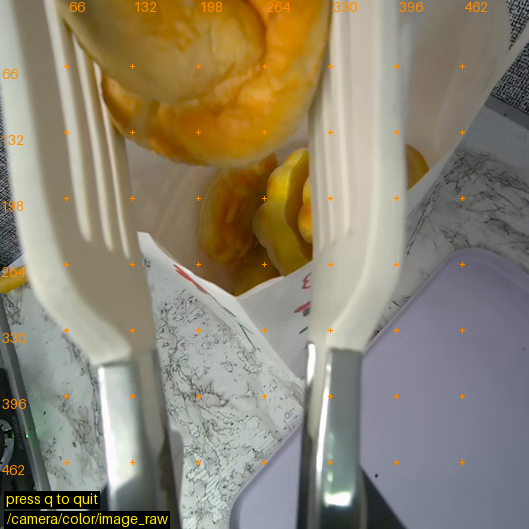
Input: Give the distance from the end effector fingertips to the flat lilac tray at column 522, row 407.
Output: ~13.0 inches
